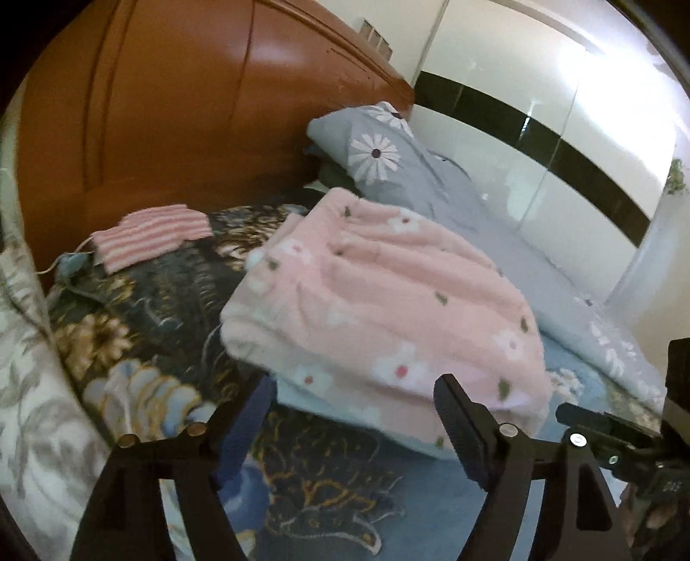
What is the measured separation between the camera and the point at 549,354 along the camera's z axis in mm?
483

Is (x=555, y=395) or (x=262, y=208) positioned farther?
(x=262, y=208)

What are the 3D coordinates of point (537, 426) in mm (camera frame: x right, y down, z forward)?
(159, 104, 160)

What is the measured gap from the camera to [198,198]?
1.443 feet

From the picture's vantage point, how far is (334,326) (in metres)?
0.172

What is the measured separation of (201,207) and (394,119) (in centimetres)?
59.6

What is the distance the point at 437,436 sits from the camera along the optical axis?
0.179m

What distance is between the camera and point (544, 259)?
1060mm

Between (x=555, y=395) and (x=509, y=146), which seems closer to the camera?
(x=555, y=395)

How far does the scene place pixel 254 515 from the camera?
0.147 meters

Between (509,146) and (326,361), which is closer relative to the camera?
(326,361)

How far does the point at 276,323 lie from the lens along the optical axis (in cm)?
17.7

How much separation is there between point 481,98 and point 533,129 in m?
0.407

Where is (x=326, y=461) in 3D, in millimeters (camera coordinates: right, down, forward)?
(-19, 144, 207)

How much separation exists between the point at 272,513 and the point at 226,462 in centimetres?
15.4

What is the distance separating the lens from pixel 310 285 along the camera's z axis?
18.3cm

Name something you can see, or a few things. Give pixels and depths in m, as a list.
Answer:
- grey daisy pillow [410, 172]: 0.606 m
- wooden headboard [194, 108]: 0.297 m
- bed [354, 508]: 0.176 m
- folded pink flowered garment [388, 327]: 0.172 m
- grey daisy-print pillow [431, 181]: 0.694 m
- striped pink cloth [151, 237]: 0.310 m

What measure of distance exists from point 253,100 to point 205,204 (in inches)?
9.49
